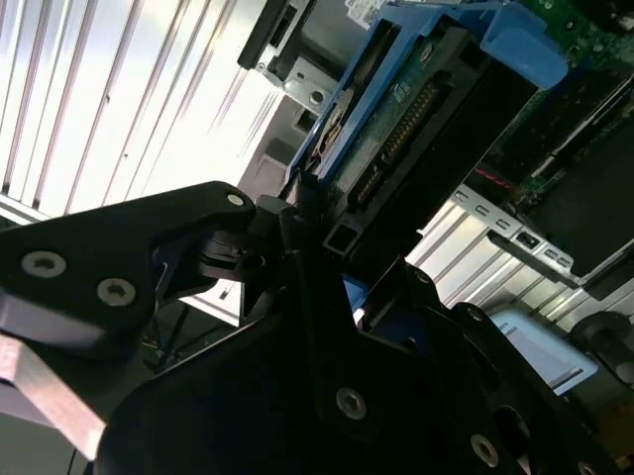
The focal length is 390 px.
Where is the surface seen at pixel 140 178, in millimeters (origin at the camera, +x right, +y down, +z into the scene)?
(-222, -73, 497)

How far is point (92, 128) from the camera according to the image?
0.465 meters

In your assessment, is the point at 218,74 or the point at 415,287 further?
the point at 218,74

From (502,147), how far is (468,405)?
1.371 feet

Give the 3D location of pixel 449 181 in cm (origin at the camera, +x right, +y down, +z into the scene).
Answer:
(3.7, -1.5, 10.9)

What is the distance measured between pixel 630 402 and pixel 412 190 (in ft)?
7.955

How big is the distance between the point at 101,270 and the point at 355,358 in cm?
4.9

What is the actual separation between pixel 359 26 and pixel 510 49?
0.630 feet

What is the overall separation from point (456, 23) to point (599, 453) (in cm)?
10.8

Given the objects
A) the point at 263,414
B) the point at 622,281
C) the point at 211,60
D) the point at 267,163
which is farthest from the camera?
the point at 267,163

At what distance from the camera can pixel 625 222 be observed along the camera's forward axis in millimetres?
334

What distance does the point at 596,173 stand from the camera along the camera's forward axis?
1.327 ft

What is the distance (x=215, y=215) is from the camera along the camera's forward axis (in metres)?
0.100

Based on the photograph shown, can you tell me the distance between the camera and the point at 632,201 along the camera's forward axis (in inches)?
13.46

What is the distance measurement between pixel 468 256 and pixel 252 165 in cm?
31.3

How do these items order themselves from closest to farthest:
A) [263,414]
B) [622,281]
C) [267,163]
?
1. [263,414]
2. [622,281]
3. [267,163]

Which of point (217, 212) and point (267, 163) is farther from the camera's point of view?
point (267, 163)

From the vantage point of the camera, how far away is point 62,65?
0.428 m

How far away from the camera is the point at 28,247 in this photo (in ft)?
0.222

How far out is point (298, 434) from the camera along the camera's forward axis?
0.061m

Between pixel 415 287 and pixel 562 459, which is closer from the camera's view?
pixel 562 459

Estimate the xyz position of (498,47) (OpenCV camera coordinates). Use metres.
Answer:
(0.041, -0.042, 0.088)

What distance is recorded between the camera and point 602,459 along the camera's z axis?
8.2cm
